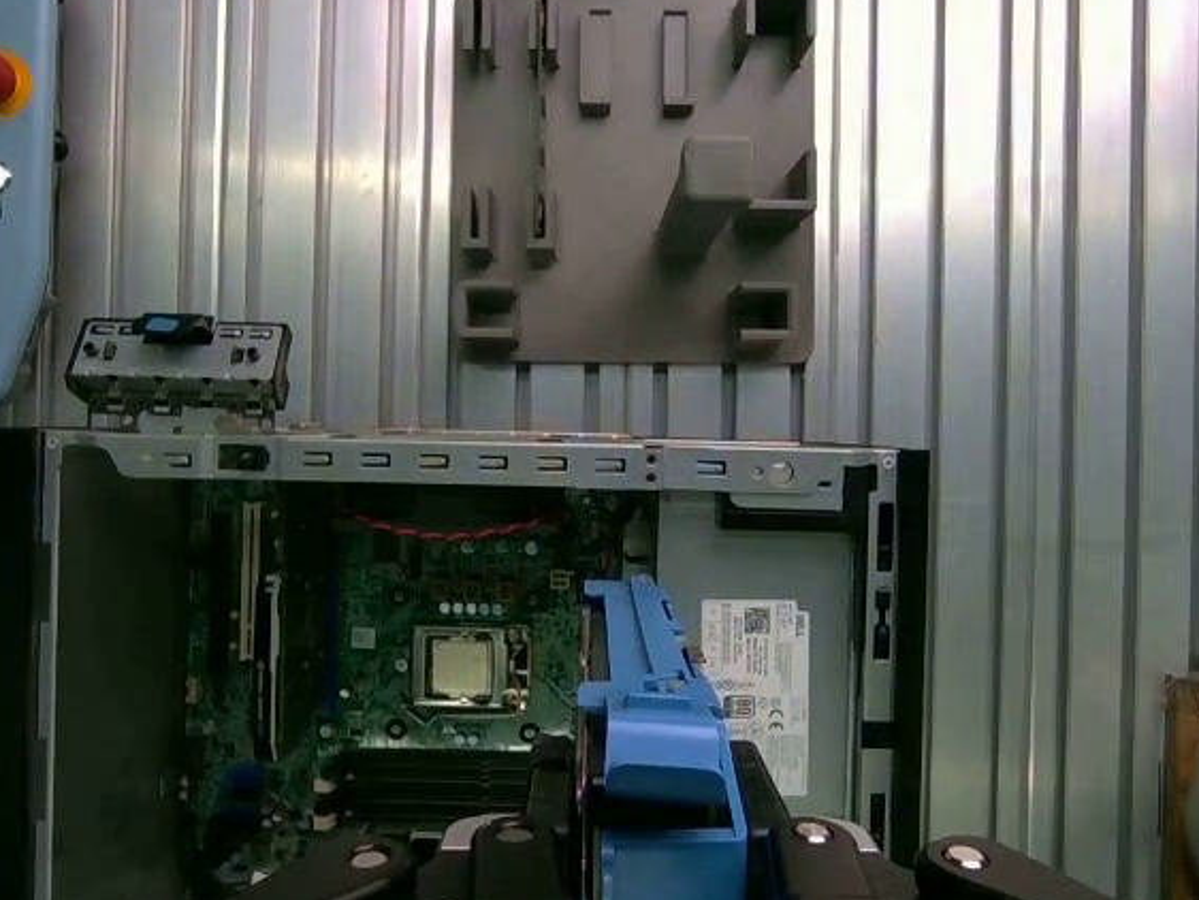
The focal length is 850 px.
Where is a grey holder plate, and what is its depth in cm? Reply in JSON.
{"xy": [634, 169], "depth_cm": 48.1}
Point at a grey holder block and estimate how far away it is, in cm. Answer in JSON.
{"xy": [711, 190], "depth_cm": 34.4}
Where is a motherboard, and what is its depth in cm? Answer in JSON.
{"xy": [385, 634], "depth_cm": 47.1}
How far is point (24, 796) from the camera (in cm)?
31.8
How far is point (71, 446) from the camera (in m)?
0.327
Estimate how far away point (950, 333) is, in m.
0.493
